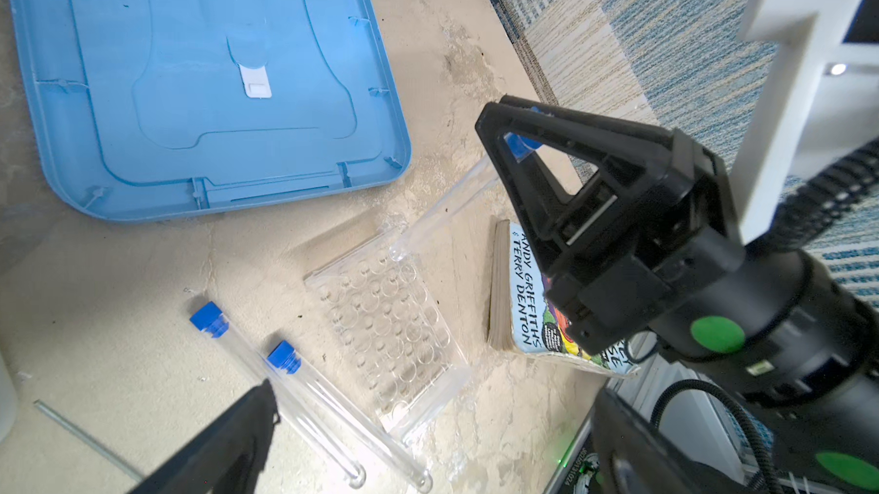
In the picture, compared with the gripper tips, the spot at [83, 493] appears lower.
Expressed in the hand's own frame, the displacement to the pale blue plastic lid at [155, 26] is 7.9 inches left, 3.9 inches up and 8.4 inches forward.
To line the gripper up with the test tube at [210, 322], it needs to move 5.5 inches left.
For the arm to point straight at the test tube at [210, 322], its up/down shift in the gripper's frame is 2.4 inches down.
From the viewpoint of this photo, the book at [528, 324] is 12.6 inches away.
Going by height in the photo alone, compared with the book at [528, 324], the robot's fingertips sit lower.
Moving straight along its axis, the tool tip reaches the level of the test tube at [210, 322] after 4.0 inches.
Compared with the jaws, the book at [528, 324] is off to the right.
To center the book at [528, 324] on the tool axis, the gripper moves 3.8 inches right and 5.6 inches down.
